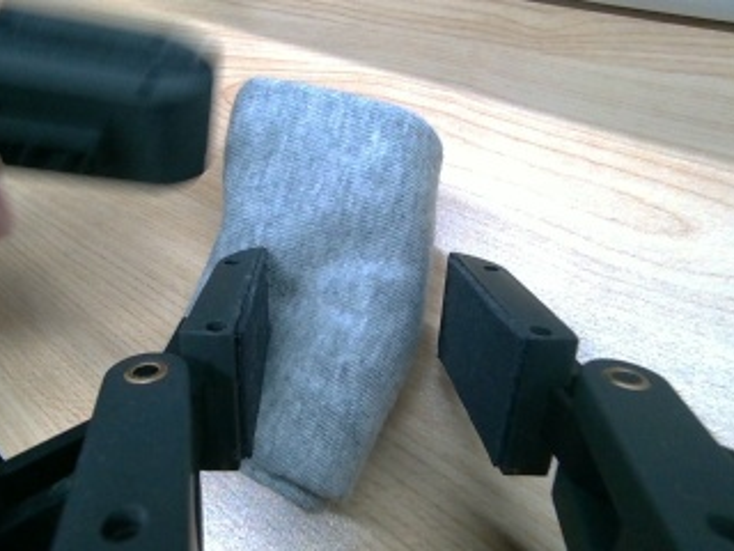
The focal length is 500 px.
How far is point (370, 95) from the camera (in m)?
0.164
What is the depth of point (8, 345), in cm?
15.7
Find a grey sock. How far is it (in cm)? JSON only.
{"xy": [331, 154], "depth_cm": 8.6}
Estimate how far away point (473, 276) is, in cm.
8.4
